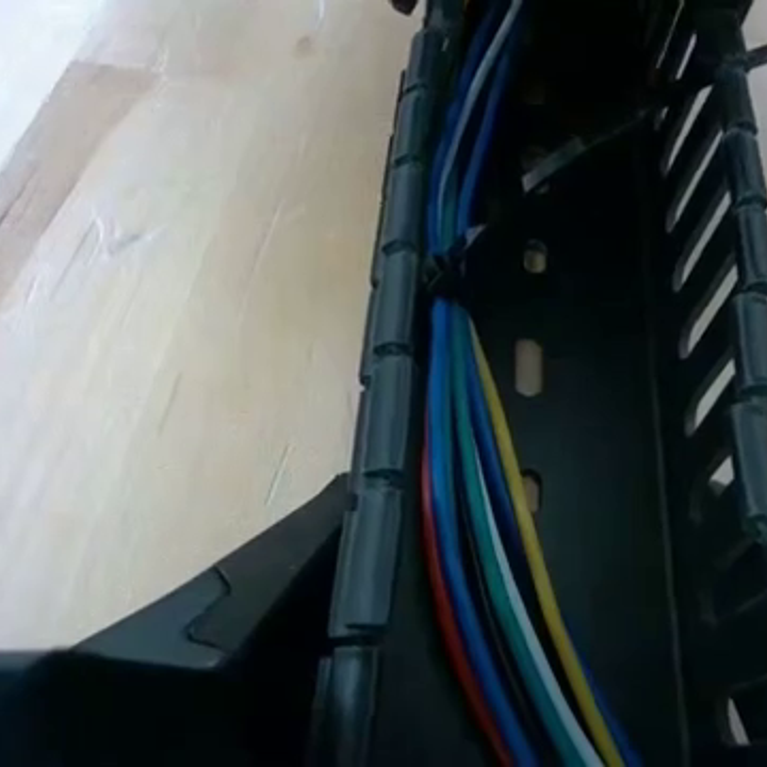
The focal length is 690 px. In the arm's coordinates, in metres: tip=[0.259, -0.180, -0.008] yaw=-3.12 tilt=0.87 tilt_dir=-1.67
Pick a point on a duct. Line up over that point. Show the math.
Duct: pixel (746, 427)
Spot straight below the gripper: (527, 510)
Error right in the picture ≈ 0.019 m
Error up in the picture ≈ 0.000 m
Picture right, in the arm's axes = (cos(yaw), sin(yaw)) = (cos(-3.12), sin(-3.12)) = (-1.000, -0.022)
Picture up, in the arm's axes = (-sin(yaw), cos(yaw)) = (0.022, -1.000)
Move = error right × picture right + error up × picture up = 0.019 × (-1.000, -0.022) + 0.000 × (0.022, -1.000) = (-0.019, 0.000) m
Target = tip + move = (0.259, -0.180) + (-0.019, 0.000) = (0.240, -0.180) m
Length of the move = √((-0.019)² + 0.000²) = 0.019 m
Lined up before the move (within 0.02 m)? 0.019 < 0.02, so yes
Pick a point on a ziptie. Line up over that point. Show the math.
Ziptie: pixel (442, 278)
Spot straight below the gripper: (527, 510)
Error right in the picture ≈ -0.016 m
Error up in the picture ≈ 0.031 m
Picture right, in the arm's axes = (cos(yaw), sin(yaw)) = (cos(-3.12), sin(-3.12)) = (-1.000, -0.022)
Picture up, in the arm's axes = (-sin(yaw), cos(yaw)) = (0.022, -1.000)
Move = error right × picture right + error up × picture up = -0.016 × (-1.000, -0.022) + 0.031 × (0.022, -1.000) = (0.017, -0.031) m
Target = tip + move = (0.259, -0.180) + (0.017, -0.031) = (0.276, -0.211) m
Length of the move = √(0.017² + (-0.031)²) = 0.035 m
Lined up before the move (within 0.02 m)? 0.035 ≥ 0.02, so no
